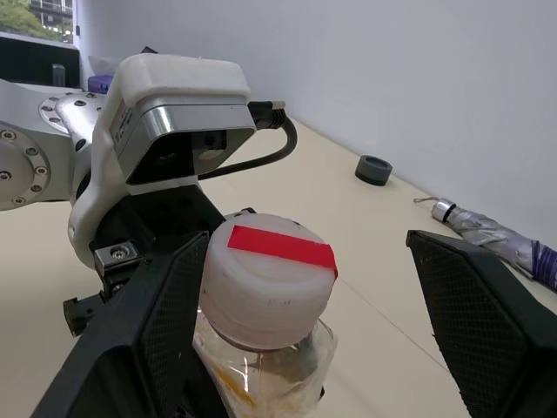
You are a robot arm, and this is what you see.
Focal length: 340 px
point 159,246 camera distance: 0.085 m
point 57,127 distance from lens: 0.174 m
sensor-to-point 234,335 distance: 0.101 m
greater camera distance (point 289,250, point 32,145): point 32,145
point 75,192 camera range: 0.186 m
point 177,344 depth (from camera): 0.074 m
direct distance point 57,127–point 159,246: 0.131 m
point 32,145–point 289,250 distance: 0.146 m
